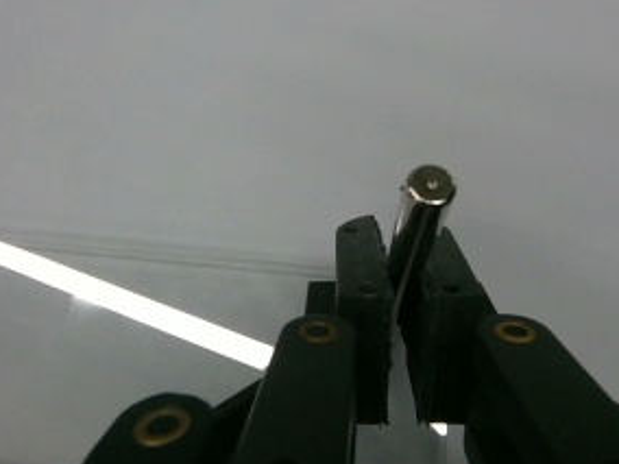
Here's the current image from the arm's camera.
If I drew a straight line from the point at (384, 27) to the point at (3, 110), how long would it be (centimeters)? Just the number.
12.1
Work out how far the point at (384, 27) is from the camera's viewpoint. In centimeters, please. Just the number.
15.7
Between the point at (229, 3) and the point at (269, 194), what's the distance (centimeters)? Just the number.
7.8
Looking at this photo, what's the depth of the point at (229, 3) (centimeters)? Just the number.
16.4
